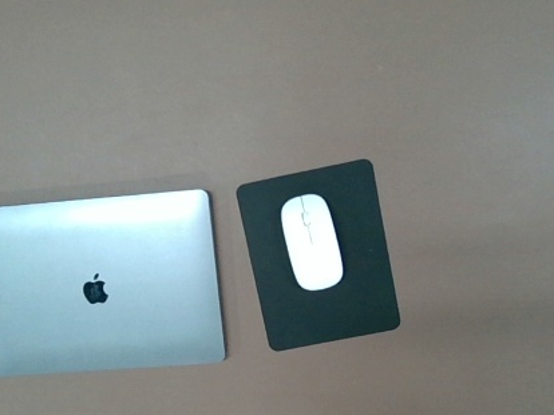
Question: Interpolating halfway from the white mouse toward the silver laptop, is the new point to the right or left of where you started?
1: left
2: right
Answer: 1

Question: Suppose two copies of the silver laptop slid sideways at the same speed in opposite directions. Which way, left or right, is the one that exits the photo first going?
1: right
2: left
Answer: 2

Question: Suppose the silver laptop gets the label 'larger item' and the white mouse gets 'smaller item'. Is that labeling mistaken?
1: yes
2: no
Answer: 2

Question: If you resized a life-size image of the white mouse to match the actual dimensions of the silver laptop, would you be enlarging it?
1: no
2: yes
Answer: 2

